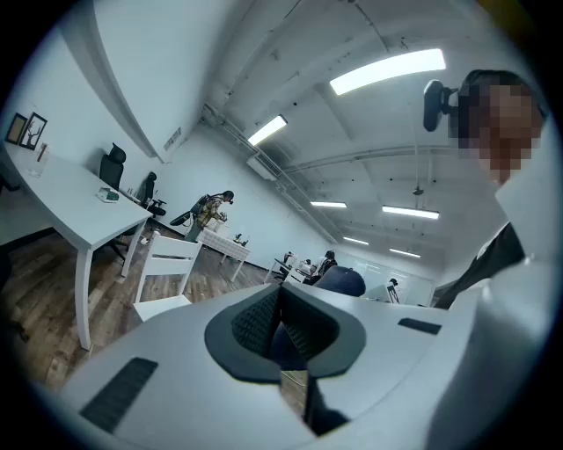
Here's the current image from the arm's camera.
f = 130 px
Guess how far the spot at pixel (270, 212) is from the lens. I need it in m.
4.394 meters
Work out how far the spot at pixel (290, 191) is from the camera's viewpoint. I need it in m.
4.388 meters
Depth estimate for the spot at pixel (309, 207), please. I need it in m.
5.000 meters
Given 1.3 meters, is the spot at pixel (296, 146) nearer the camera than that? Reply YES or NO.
NO
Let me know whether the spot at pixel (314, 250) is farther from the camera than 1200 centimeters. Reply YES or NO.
NO
